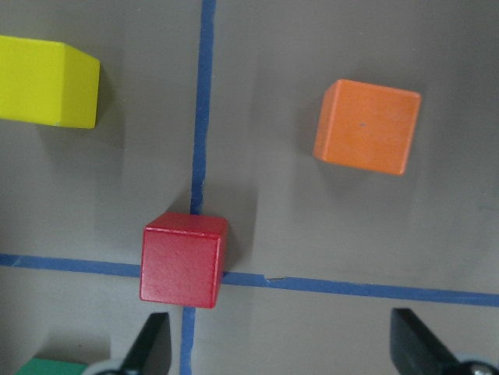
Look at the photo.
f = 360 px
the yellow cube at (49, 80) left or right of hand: Left.
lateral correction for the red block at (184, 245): Left.
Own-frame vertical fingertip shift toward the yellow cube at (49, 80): Up.
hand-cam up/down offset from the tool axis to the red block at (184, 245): Up by 1.6 cm.
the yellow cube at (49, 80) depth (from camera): 21.0 cm.
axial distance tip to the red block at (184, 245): 6.1 cm.
